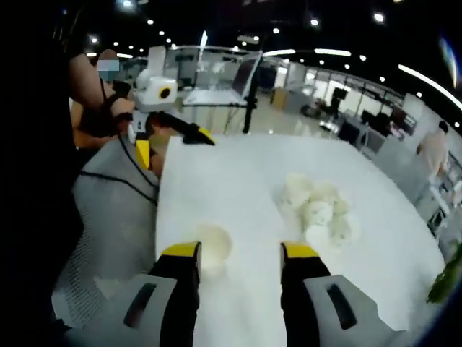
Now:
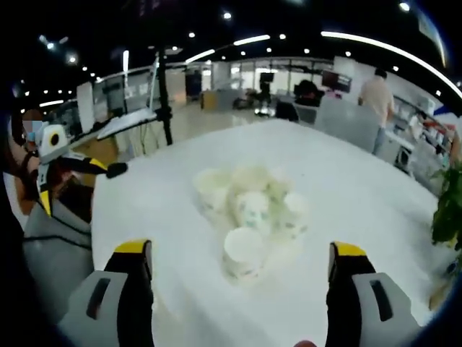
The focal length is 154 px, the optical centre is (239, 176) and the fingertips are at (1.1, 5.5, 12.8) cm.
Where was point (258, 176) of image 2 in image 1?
[331, 192]
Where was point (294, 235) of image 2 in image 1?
[340, 243]
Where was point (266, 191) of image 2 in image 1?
[332, 206]
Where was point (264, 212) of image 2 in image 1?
[329, 221]
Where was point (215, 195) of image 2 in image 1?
[298, 196]
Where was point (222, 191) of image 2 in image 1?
[305, 195]
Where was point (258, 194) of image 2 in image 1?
[328, 207]
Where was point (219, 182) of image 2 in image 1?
[304, 187]
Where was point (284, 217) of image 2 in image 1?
[339, 229]
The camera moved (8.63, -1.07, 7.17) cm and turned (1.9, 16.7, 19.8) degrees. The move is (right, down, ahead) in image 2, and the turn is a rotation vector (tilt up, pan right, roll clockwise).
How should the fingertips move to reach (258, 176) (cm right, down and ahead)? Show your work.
Same point in image 1: (331, 192)
Lens distortion: too large to triangulate
Depth: about 30.1 cm
Right of the camera: about 3.9 cm
Down from the camera: about 0.0 cm
Offset = (right, down, depth) - fingertips = (3.9, 0.0, 30.1) - (1.1, 5.5, 12.8) = (2.8, -5.5, 17.3) cm
Would the fingertips close on that exact spot? no
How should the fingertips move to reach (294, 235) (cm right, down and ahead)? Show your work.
Same point in image 1: (340, 243)
Lens distortion: too large to triangulate
Depth: about 23.1 cm
Right of the camera: about 9.2 cm
Down from the camera: about 9.9 cm
Offset = (right, down, depth) - fingertips = (9.2, 9.9, 23.1) - (1.1, 5.5, 12.8) = (8.1, 4.4, 10.3) cm
Would the fingertips close on that exact spot? no
